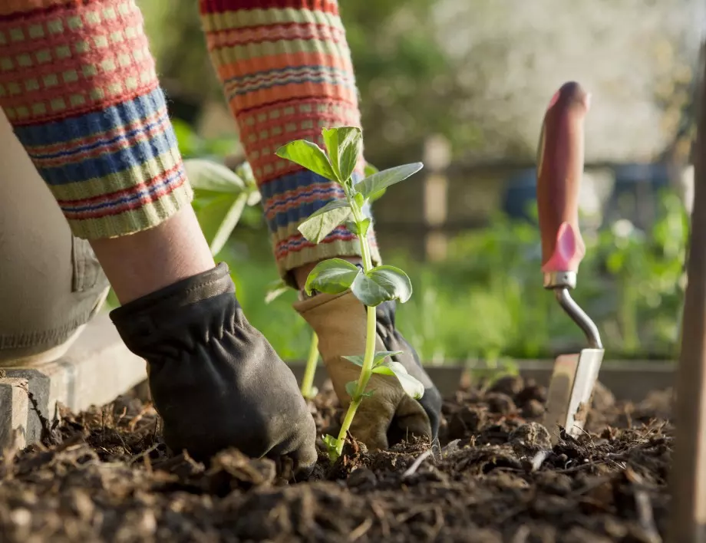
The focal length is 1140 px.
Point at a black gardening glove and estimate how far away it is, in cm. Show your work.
Position in the image: (216, 373)
Endpoints: (147, 296), (304, 471)
Size in pixels = sqrt((304 - 147)^2 + (471 - 296)^2) = 235 px
True size: about 14.2 cm
Depth = focal length * true size / size in pixels = 1140 * 14.2 / 235 = 68.9 cm
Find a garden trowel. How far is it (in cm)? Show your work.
Position in the image: (565, 254)
Endpoints: (562, 88), (571, 435)
Size in pixels = sqrt((571 - 562)^2 + (435 - 88)^2) = 347 px
True size: about 25.3 cm
Depth = focal length * true size / size in pixels = 1140 * 25.3 / 347 = 83.1 cm
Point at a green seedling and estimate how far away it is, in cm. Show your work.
Position in the image: (346, 271)
Endpoints: (337, 129), (339, 455)
Size in pixels = sqrt((339 - 337)^2 + (455 - 129)^2) = 326 px
True size: about 20.5 cm
Depth = focal length * true size / size in pixels = 1140 * 20.5 / 326 = 71.7 cm
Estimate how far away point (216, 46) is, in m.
0.87
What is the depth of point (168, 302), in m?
0.69
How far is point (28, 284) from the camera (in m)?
0.81
